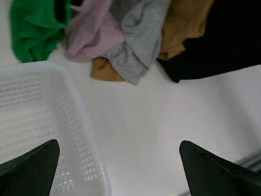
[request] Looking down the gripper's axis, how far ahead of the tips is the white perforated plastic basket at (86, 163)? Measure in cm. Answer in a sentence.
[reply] Moving straight along its axis, the tool tip reaches the level of the white perforated plastic basket at (86, 163) after 9 cm.
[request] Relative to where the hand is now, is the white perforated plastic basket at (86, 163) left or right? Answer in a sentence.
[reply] Relative to the gripper, the white perforated plastic basket at (86, 163) is on the left.
